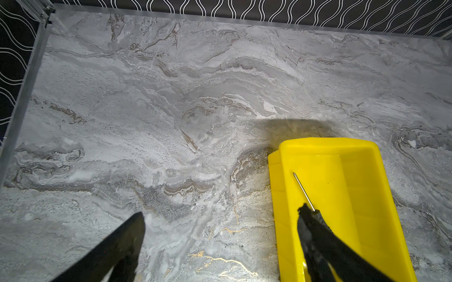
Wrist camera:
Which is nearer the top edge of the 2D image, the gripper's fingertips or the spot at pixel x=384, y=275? The gripper's fingertips are nearer the top of the 2D image than the spot at pixel x=384, y=275.
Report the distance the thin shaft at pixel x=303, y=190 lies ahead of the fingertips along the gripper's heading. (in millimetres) Around 162 millimetres to go.
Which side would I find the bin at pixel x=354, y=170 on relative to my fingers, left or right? I'd say right.
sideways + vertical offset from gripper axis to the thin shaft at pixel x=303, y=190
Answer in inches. The gripper should go 6.0 inches right and 5.3 inches down.
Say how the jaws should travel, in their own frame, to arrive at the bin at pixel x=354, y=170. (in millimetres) In the end effector's frame, the offset from the fingertips to the bin at pixel x=354, y=170 is 254 millimetres right, 107 millimetres down and 181 millimetres forward.
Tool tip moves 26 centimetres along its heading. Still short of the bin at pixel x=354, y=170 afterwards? no
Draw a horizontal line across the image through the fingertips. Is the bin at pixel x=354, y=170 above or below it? The bin at pixel x=354, y=170 appears above the fingertips in the image.
